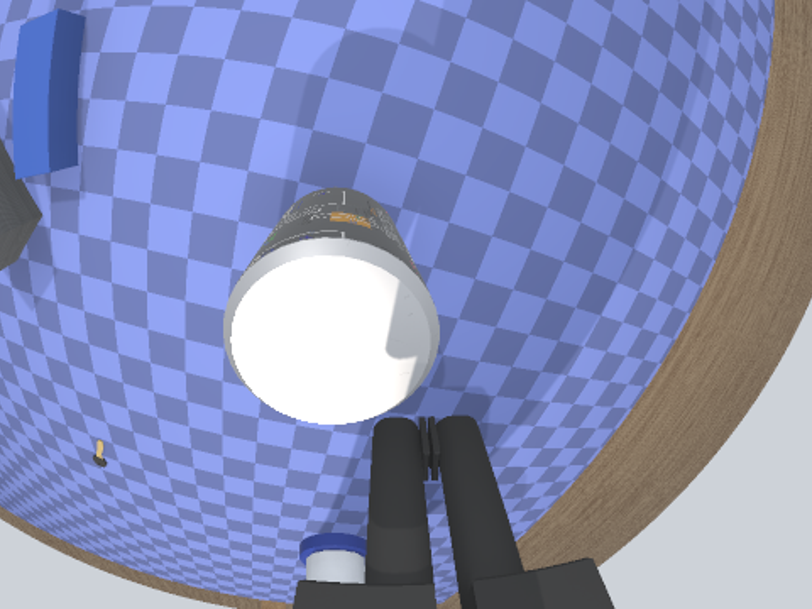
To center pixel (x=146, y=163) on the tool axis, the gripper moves 16 centimetres left and 10 centimetres up.
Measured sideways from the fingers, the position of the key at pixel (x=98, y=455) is 32 centimetres left.
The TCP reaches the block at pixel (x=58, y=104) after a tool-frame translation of 21 centimetres left, 14 centimetres up and 7 centimetres forward.
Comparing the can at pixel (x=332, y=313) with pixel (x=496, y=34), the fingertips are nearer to the can at pixel (x=332, y=313).
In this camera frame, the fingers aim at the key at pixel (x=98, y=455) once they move down.
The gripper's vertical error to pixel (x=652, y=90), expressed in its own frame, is 16 centimetres up.
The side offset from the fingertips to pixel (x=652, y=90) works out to 18 centimetres right.
